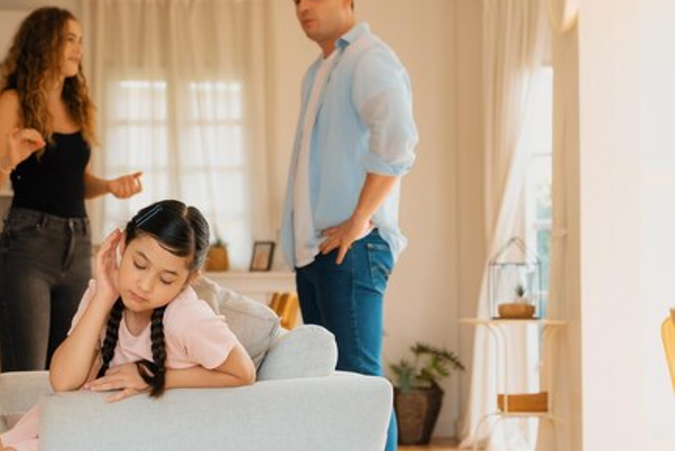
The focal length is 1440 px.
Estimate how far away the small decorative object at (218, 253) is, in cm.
749.4
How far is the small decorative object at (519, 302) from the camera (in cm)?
629.7
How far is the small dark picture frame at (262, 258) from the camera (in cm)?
752.7
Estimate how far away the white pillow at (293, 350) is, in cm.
288.9
